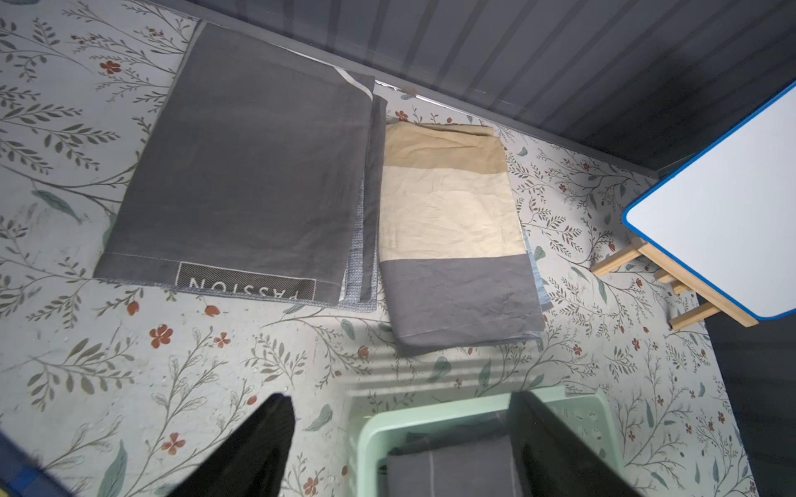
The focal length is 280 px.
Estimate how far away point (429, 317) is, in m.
0.297
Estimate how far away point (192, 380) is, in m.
0.231
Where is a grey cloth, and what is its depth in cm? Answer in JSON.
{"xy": [236, 221], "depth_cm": 25.8}
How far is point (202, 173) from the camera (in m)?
0.259
